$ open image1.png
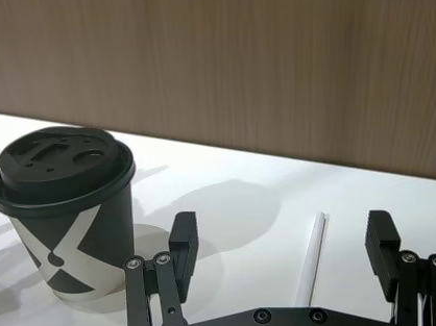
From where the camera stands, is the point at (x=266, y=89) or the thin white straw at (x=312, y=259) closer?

thin white straw at (x=312, y=259)

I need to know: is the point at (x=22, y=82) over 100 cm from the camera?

nope

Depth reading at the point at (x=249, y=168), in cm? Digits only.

44.8

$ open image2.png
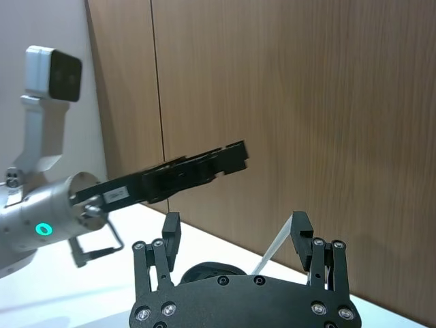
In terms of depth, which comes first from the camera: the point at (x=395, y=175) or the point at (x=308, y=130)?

point at (x=395, y=175)

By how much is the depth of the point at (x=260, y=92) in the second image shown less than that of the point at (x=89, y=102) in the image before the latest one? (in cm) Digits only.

10.4

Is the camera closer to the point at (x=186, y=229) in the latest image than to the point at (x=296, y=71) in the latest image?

nope

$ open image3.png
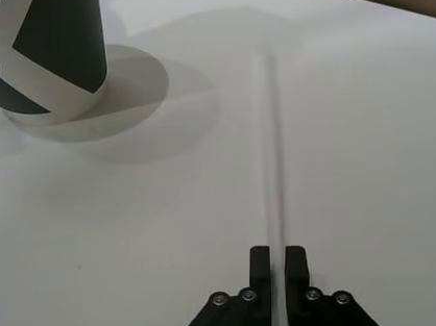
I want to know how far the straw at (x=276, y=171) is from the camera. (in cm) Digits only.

21.5

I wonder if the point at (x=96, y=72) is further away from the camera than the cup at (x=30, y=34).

yep

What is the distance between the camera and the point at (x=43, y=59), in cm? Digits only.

20.5

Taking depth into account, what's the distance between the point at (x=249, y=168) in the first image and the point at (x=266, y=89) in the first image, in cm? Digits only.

8.7

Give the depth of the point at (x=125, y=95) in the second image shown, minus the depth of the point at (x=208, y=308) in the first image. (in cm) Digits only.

45.3

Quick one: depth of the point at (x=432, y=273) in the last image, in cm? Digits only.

17.2

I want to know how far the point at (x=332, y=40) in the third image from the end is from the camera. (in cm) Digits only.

37.1

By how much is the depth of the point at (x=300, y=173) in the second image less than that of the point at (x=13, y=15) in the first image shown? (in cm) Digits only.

10.2

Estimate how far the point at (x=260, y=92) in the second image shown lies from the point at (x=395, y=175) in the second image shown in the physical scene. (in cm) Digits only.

22.5

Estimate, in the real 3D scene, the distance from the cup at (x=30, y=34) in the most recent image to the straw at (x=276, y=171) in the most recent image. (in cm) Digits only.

13.2

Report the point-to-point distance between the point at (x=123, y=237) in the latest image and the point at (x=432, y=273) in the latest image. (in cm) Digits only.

13.8

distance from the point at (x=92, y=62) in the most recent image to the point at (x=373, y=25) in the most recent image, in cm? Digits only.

21.0

